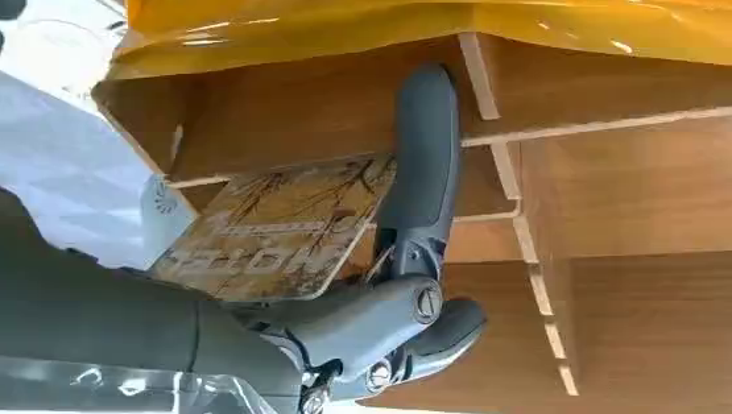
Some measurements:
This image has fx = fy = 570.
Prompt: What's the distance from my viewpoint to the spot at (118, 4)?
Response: 0.177 m

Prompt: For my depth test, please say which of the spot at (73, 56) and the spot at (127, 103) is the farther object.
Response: the spot at (73, 56)

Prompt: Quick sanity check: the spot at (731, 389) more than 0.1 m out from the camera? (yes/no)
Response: yes

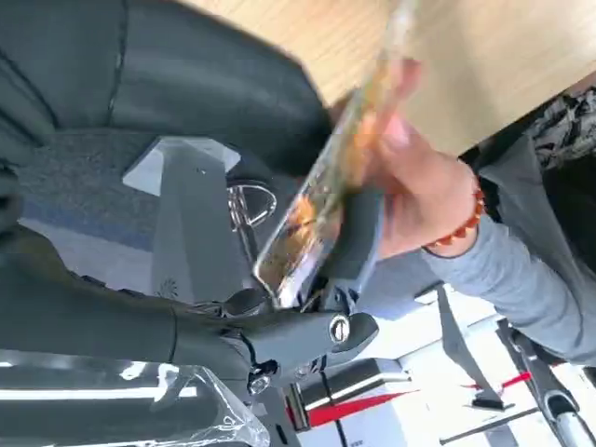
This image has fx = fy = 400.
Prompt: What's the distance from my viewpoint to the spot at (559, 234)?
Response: 0.544 m

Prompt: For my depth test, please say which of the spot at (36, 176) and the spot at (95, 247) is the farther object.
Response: the spot at (95, 247)

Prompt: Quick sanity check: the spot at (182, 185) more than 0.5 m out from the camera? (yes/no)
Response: yes

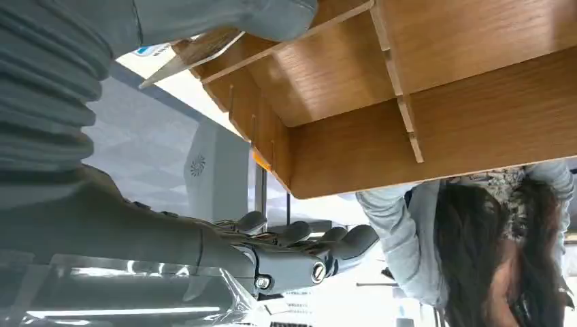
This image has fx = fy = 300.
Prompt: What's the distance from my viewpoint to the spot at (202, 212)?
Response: 1.100 m

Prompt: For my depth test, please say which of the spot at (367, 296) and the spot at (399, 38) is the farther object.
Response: the spot at (367, 296)

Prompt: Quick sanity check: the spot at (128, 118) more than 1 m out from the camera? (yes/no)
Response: yes

